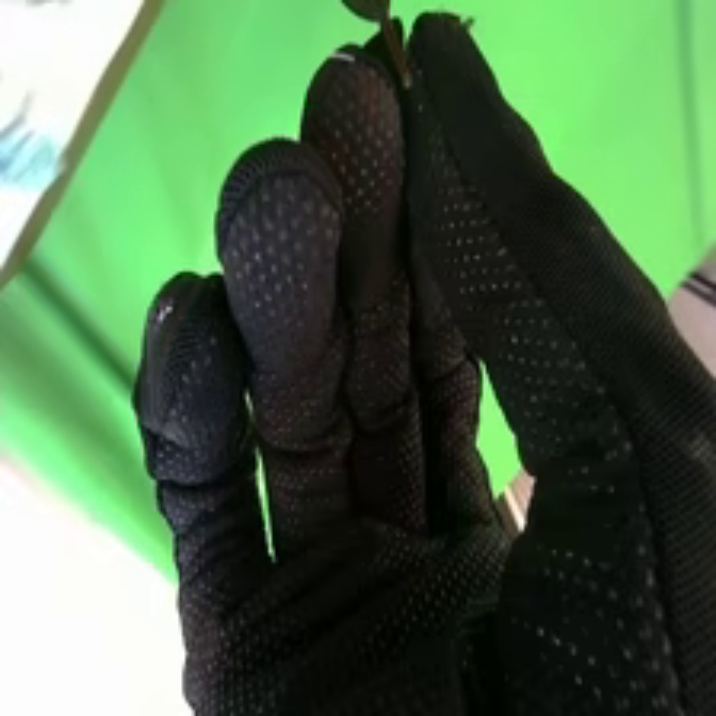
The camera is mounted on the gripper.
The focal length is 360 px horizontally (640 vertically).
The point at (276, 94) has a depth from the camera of 29.6 inches.
